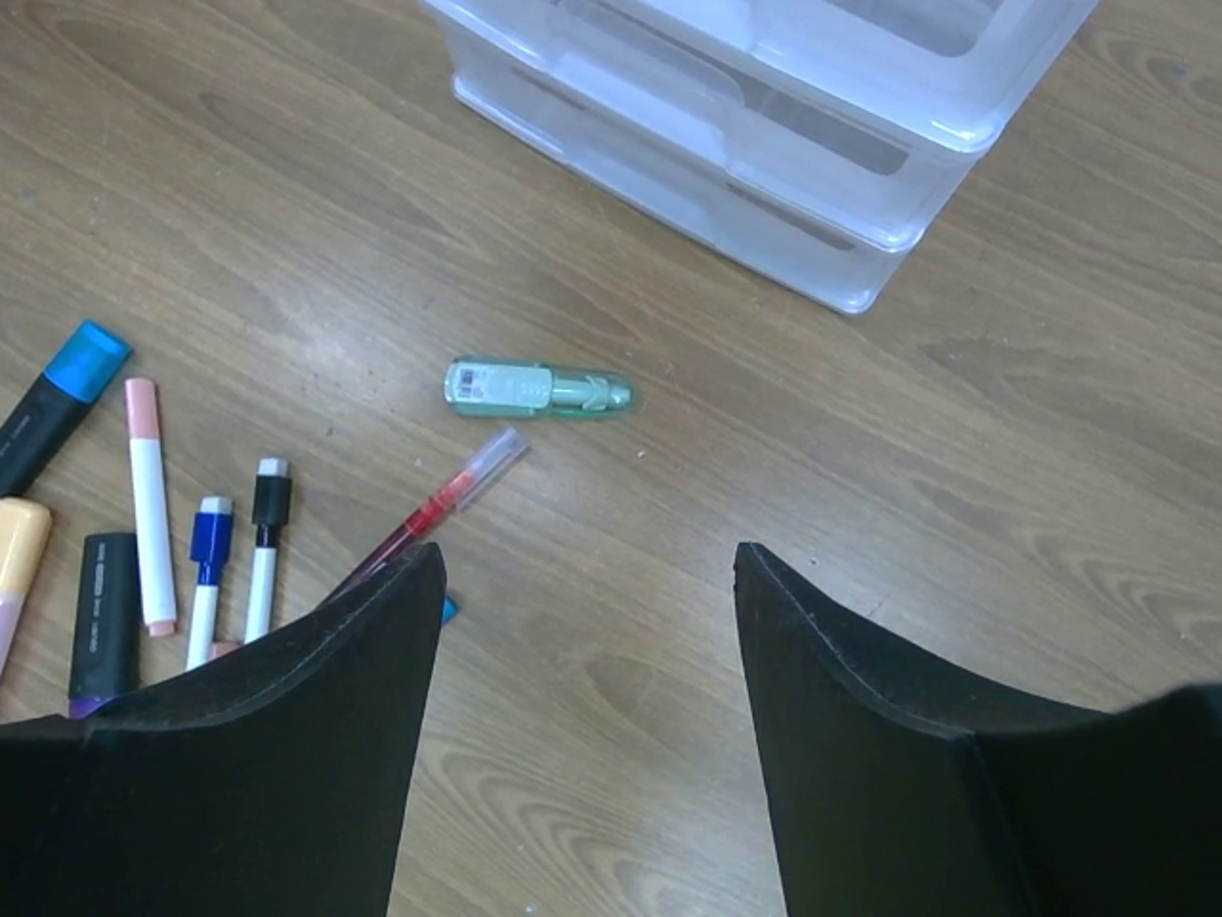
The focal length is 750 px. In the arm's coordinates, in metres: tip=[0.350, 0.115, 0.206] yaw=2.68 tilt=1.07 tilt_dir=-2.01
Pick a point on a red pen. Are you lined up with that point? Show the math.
Red pen: at (430, 505)
Going straight down, the gripper lands at: (627, 588)
Offset right in the image ≈ -0.088 m
Offset up in the image ≈ 0.038 m
Image right, in the arm's axes = (cos(yaw), sin(yaw)) = (cos(2.68), sin(2.68)) = (-0.895, 0.445)
Image up, in the arm's axes = (-sin(yaw), cos(yaw)) = (-0.445, -0.895)
Move = offset right × image right + offset up × image up = -0.088 × (-0.895, 0.445) + 0.038 × (-0.445, -0.895) = (0.062, -0.073) m
New position = tip + move = (0.350, 0.115) + (0.062, -0.073) = (0.412, 0.042) m
Distance to move = √(0.062² + (-0.073)²) = 0.096 m
Lined up (within 0.02 m)? 0.096 ≥ 0.02, so no
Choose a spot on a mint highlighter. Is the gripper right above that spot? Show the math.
Mint highlighter: at (537, 388)
Going straight down, the gripper lands at: (627, 588)
Offset right in the image ≈ -0.039 m
Offset up in the image ≈ 0.089 m
Image right, in the arm's axes = (cos(yaw), sin(yaw)) = (cos(2.68), sin(2.68)) = (-0.895, 0.445)
Image up, in the arm's axes = (-sin(yaw), cos(yaw)) = (-0.445, -0.895)
Move = offset right × image right + offset up × image up = -0.039 × (-0.895, 0.445) + 0.089 × (-0.445, -0.895) = (-0.005, -0.097) m
New position = tip + move = (0.350, 0.115) + (-0.005, -0.097) = (0.345, 0.018) m
Distance to move = √((-0.005)² + (-0.097)²) = 0.097 m
Lined up (within 0.02 m)? 0.097 ≥ 0.02, so no
